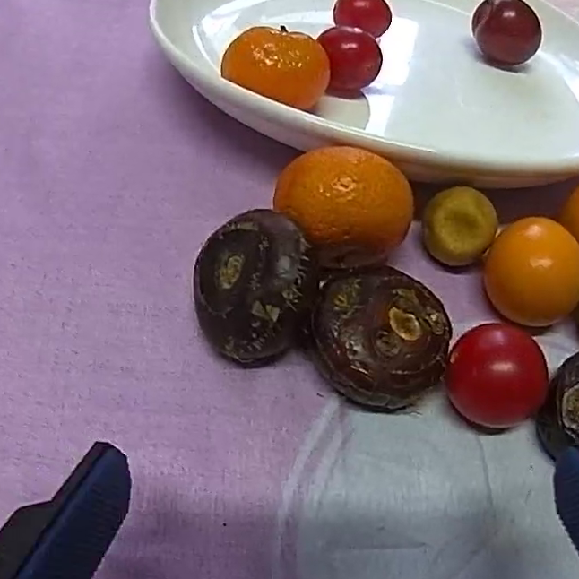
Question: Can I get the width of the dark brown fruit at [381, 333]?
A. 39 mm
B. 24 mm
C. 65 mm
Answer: A.

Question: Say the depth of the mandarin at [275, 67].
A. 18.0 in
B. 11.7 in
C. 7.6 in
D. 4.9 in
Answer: C.

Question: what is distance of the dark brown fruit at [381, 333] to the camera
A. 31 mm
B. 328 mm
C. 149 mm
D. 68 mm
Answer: C.

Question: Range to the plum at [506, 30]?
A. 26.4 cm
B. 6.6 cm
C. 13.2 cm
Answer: A.

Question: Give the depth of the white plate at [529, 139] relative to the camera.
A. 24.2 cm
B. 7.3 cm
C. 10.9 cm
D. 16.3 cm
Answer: A.

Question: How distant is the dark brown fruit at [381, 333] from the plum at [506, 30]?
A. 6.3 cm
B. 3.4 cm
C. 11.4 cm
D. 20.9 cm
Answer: D.

